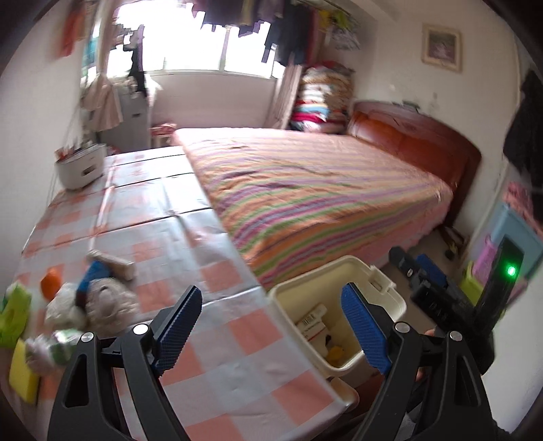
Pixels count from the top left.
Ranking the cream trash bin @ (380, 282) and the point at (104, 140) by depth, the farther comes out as the point at (104, 140).
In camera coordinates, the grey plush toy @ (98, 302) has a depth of 192 mm.
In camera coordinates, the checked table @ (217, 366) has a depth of 206 mm.
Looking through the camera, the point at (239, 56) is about 2064 mm away.
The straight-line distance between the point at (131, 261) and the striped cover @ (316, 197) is 505 mm.
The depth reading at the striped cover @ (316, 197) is 600 mm.
